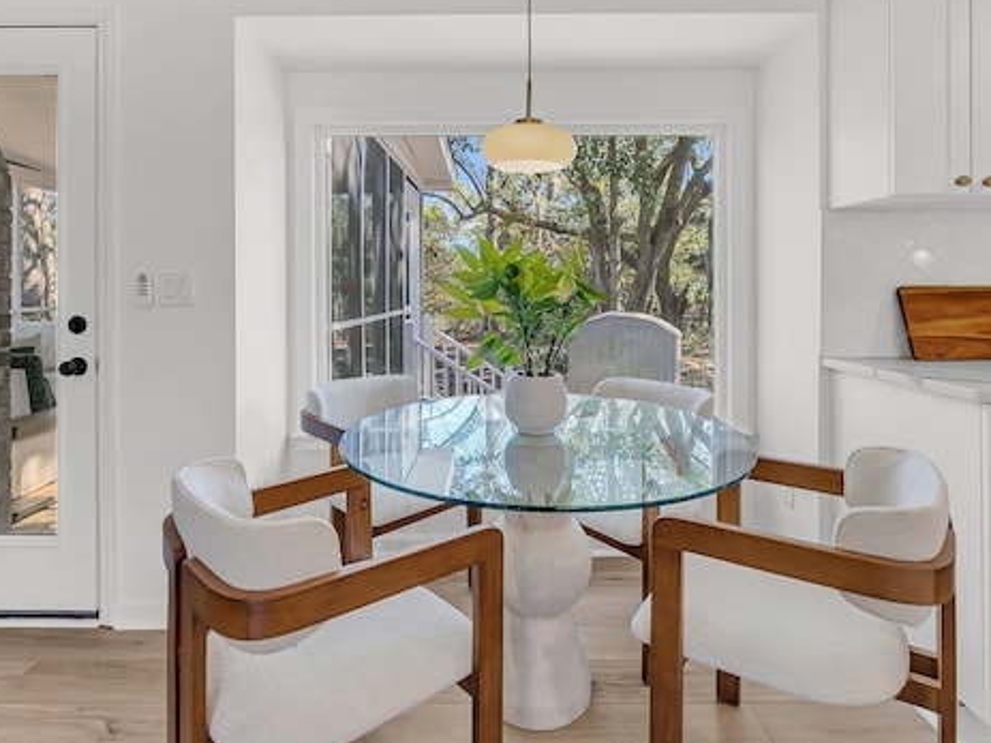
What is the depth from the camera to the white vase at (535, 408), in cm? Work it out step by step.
Edges: (504, 404), (567, 404)
Physical size across the view ≈ 16.7 cm
Size in the image = 567 − 504 = 63 px
Focal length ≈ 670 px
Distance from the camera = focal length × physical size / size in the image = 670 × 16.7 / 63 = 177.6 cm
